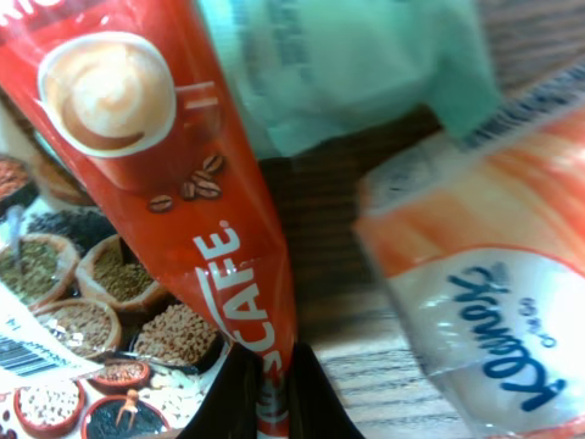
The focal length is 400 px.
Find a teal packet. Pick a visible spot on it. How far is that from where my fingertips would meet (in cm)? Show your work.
Where the fingertips would meet: pixel (277, 363), depth ≈ 9.5 cm
Teal packet: pixel (334, 65), depth ≈ 6.1 cm
Ahead = object depth − fingertip depth = 6.1 − 9.5 = -3.4 cm
Right of the fingertips ≈ 0.9 cm
Down from the fingertips ≈ -5.9 cm
Distance = √(ahead² + right² + down²) = √((-3.4)² + 0.9² + (-5.9)²) = 6.9 cm
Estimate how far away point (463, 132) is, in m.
0.061
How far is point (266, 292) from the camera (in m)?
0.076
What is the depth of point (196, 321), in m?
0.087
